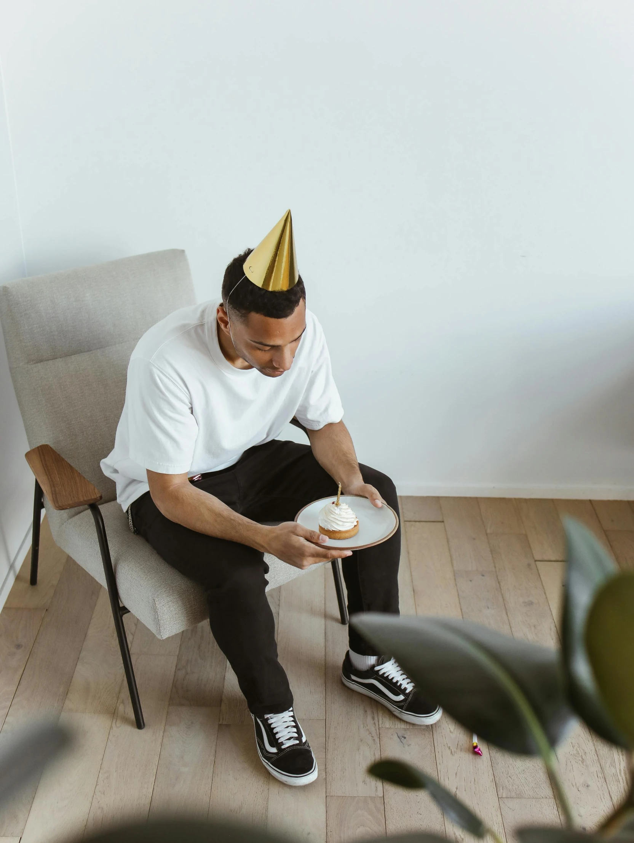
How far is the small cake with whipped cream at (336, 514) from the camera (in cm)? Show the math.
Endpoints: (340, 483), (340, 539)
Physical size ~ 12.3 cm
Size in the image = 539 - 483 = 56 px
Focal length ~ 720 px
Distance = focal length * physical size / size in the image = 720 * 12.3 / 56 = 158.1 cm
